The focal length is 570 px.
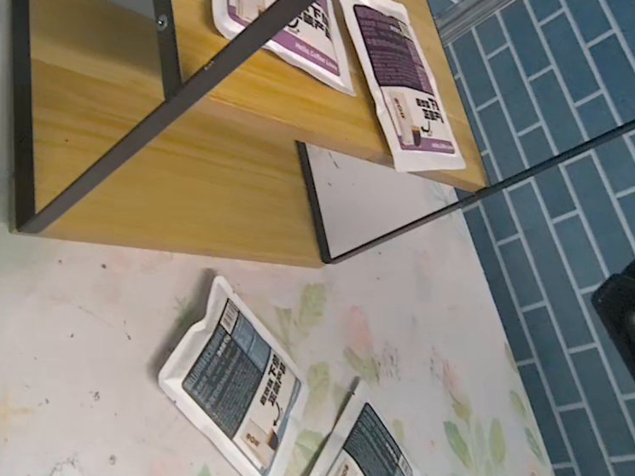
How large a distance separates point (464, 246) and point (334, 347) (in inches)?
12.98

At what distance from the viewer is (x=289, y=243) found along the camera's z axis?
51.2cm

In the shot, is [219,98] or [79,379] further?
[79,379]

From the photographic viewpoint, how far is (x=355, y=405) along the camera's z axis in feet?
1.706

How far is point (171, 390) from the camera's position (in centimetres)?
37.9

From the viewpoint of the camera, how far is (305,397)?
48.0cm

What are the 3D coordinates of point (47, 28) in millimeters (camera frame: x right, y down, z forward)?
(-195, -140, 382)

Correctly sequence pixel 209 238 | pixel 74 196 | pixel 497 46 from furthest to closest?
pixel 497 46
pixel 209 238
pixel 74 196

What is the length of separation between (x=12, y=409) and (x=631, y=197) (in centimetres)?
72.0

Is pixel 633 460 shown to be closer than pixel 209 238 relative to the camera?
No

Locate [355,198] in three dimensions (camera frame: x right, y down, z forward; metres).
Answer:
(0.038, -0.042, 0.636)

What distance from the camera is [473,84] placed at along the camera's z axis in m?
0.873

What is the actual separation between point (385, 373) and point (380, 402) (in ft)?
0.096

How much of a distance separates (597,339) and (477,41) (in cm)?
41.7

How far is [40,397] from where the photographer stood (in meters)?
0.324

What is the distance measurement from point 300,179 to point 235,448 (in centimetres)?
24.0

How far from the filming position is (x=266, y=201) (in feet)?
1.663

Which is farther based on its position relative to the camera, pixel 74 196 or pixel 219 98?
pixel 74 196

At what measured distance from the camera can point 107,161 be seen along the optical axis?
275 millimetres

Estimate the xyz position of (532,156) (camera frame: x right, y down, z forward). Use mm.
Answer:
(293, -109, 824)

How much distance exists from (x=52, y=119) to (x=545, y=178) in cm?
66.1

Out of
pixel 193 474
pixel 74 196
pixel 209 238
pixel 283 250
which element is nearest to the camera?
pixel 74 196

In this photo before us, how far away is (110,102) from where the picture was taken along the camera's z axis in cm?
40.6
